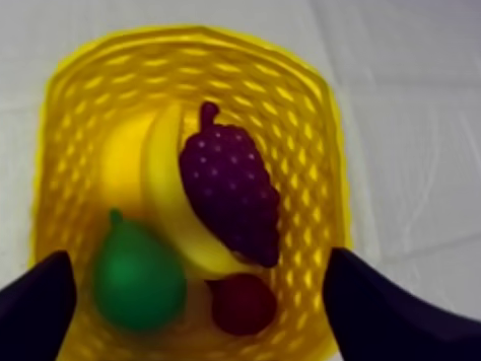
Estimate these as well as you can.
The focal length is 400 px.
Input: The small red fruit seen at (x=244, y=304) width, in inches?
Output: 1.8 inches
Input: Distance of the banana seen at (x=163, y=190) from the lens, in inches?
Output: I'd estimate 10.9 inches.
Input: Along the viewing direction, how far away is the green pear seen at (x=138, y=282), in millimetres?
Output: It's roughly 234 millimetres from the lens.
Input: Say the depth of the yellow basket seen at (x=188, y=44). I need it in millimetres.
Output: Maybe 246 millimetres.
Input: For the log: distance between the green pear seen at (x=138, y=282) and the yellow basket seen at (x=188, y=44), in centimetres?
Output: It comes to 15.5 centimetres.
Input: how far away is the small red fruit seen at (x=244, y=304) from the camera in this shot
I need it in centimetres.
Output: The camera is 25.8 centimetres from the small red fruit seen at (x=244, y=304).
